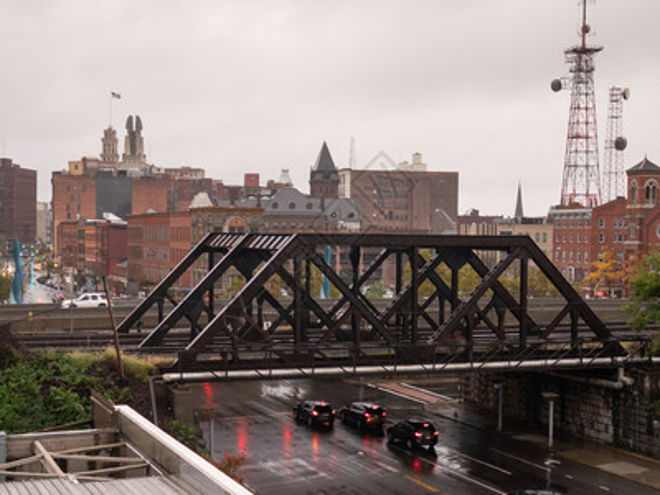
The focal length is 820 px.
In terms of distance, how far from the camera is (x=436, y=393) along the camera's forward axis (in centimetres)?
5265

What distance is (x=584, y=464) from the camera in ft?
117

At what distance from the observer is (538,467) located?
114 feet

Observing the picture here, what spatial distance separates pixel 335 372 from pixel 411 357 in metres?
3.79

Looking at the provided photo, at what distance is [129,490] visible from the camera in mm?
14661

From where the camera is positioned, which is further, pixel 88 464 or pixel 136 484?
pixel 88 464

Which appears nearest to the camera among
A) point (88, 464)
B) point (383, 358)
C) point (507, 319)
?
point (88, 464)

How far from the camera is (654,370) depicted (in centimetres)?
3771

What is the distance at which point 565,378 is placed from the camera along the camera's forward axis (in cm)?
4146

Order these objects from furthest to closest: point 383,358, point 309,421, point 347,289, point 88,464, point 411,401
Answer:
point 411,401, point 309,421, point 383,358, point 347,289, point 88,464

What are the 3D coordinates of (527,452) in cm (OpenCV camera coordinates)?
(893, 930, 3745)

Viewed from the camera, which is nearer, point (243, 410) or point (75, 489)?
point (75, 489)

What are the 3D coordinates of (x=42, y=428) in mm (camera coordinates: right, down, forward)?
(-9549, 5992, 27230)

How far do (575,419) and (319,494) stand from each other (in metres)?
17.4

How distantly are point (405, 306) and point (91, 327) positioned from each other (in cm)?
2486

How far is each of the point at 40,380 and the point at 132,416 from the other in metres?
13.0

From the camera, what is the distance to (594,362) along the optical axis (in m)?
36.8

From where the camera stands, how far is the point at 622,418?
127 ft

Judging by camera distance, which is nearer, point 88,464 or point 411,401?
point 88,464

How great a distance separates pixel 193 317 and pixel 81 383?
16.2 feet

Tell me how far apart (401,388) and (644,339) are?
1880cm

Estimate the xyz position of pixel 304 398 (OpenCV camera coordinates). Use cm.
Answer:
(-157, 927, 5061)

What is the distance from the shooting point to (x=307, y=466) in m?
33.5
